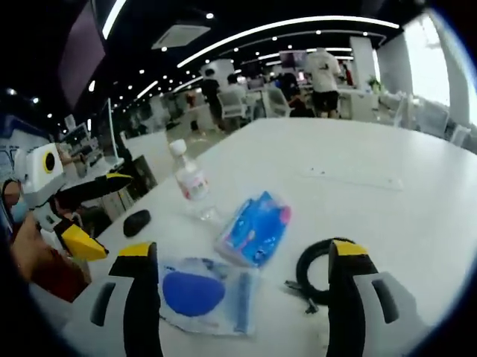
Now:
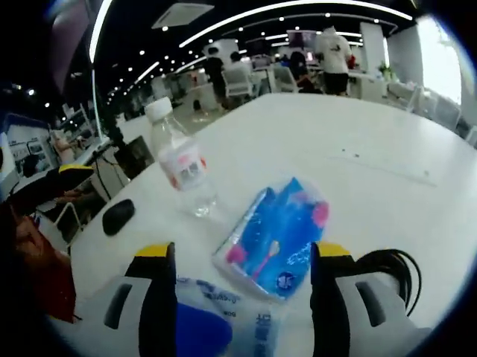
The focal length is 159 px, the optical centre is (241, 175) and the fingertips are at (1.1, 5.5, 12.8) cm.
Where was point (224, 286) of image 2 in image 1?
[220, 261]
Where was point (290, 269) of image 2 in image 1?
[262, 249]
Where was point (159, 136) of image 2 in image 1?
[178, 164]
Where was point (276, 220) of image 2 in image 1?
[254, 219]
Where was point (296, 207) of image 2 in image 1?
[267, 210]
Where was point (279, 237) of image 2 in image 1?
[255, 228]
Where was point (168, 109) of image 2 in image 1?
[184, 147]
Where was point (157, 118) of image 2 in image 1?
[177, 153]
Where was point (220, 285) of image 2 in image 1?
[217, 260]
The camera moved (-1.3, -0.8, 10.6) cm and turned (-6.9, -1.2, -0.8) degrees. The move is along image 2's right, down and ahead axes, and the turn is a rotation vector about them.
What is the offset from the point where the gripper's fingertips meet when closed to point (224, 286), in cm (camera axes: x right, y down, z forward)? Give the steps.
In image 1: (220, 261)
Lens distortion: too large to triangulate
Estimated depth ≈ 14.1 cm
Right of the camera ≈ -1.9 cm
Down from the camera ≈ 12.2 cm
From the fingertips = (right, down, depth) - fingertips = (-1.9, 12.2, 14.1) - (1.1, 5.5, 12.8) = (-3.0, 6.7, 1.3) cm
Between the fingers? no
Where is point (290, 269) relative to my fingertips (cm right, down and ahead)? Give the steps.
In image 1: (262, 249)
Lens distortion: too large to triangulate
Estimated depth ≈ 13.7 cm
Right of the camera ≈ 5.0 cm
Down from the camera ≈ 9.7 cm
From the fingertips = (right, down, depth) - fingertips = (5.0, 9.7, 13.7) - (1.1, 5.5, 12.8) = (3.9, 4.2, 0.9) cm
Between the fingers? no
